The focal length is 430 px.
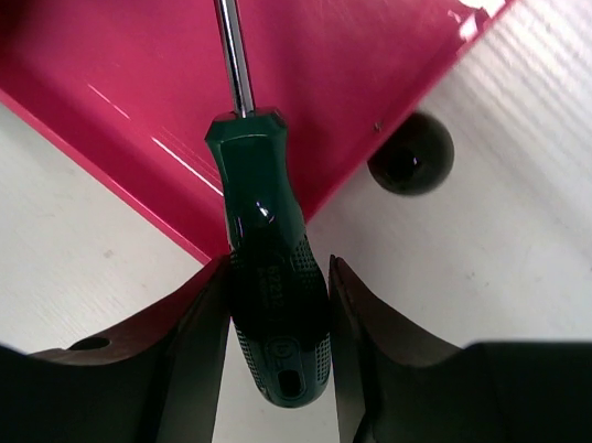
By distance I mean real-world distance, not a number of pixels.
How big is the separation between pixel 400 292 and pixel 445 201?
4.9cm

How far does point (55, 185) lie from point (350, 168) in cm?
16.5

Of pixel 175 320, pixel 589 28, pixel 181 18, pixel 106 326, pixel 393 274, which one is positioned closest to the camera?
pixel 175 320

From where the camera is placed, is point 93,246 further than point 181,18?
Yes

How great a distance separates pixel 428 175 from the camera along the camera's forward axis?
0.487 ft

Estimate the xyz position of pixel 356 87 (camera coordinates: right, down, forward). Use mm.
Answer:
(24, -53, 169)

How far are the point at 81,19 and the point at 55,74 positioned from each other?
27 mm

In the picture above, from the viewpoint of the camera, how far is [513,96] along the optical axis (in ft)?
0.520

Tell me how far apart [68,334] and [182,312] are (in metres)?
0.225

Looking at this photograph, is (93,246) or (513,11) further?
(93,246)

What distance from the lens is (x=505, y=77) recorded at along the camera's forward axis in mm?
157

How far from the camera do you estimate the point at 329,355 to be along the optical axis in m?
0.145

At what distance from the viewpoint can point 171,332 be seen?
0.266 feet

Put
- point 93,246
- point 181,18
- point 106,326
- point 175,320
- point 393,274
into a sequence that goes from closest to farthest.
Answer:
point 175,320 < point 181,18 < point 393,274 < point 93,246 < point 106,326

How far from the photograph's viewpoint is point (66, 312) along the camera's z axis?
0.879ft

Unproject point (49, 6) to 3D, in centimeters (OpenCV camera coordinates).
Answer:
(-10.5, -9.2, 18.2)

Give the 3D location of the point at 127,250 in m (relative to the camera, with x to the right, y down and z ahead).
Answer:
(-0.092, 0.016, 0.237)

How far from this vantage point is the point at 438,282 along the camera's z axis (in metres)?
0.194

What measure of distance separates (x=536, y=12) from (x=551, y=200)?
7.0 cm

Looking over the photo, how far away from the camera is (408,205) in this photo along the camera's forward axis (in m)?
0.185

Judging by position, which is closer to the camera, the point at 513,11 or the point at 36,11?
the point at 513,11

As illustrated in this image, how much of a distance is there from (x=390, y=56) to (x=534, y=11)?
0.050 meters

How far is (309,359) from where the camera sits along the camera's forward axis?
13.7 centimetres
